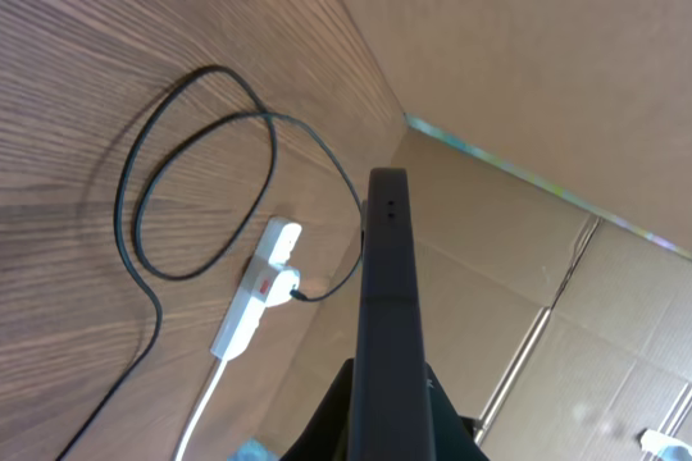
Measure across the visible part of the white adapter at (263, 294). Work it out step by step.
Actual span ≈ 20.6 cm
Edge pixels: (236, 356), (296, 223)
Apparent span = √((296 − 236)² + (356 − 223)²) = 146 px
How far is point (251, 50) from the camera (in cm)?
36.1
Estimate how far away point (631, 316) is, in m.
0.810
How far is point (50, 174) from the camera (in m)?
0.252
